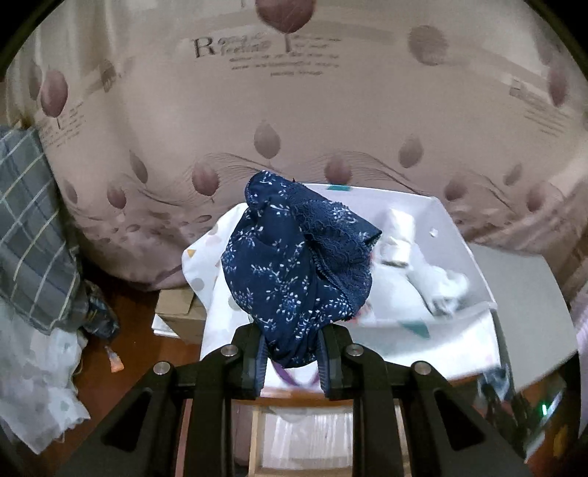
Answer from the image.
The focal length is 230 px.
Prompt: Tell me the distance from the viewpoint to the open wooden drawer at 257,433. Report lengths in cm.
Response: 30.7 centimeters.

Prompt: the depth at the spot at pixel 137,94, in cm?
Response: 27.6 centimeters.

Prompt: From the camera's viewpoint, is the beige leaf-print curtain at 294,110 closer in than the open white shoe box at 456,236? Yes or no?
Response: No.

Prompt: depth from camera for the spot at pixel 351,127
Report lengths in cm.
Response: 36.4 centimeters.

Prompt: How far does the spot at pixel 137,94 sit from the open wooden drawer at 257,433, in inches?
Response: 26.4 inches.

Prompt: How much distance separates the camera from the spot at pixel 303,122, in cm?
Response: 36.4 centimeters.

